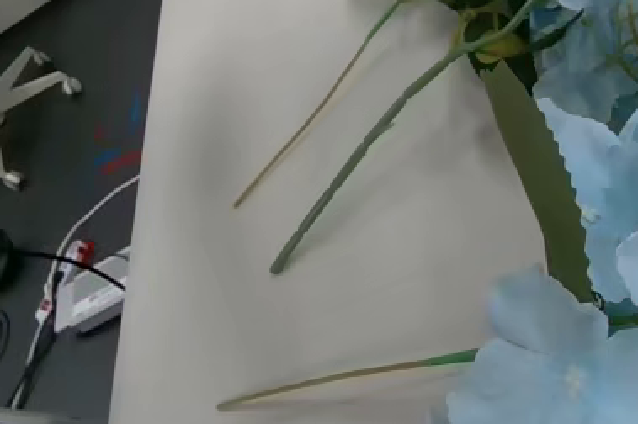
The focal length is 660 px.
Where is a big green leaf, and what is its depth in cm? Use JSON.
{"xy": [534, 152], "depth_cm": 17.7}
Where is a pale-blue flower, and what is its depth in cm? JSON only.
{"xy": [522, 409], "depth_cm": 17.6}
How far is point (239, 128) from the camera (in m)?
0.494
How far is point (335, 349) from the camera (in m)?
0.345
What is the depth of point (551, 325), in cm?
18.0
